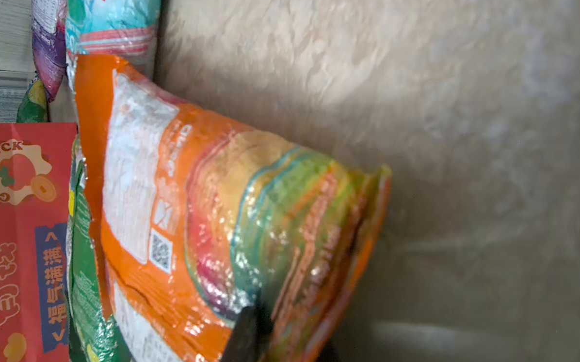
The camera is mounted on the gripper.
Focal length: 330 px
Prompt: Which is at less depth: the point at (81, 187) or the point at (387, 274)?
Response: The point at (387, 274)

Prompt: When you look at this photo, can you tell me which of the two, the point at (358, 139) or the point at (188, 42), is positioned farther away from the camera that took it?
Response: The point at (188, 42)

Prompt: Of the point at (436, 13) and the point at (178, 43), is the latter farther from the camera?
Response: Yes

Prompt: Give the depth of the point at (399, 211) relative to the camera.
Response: 8.2 cm

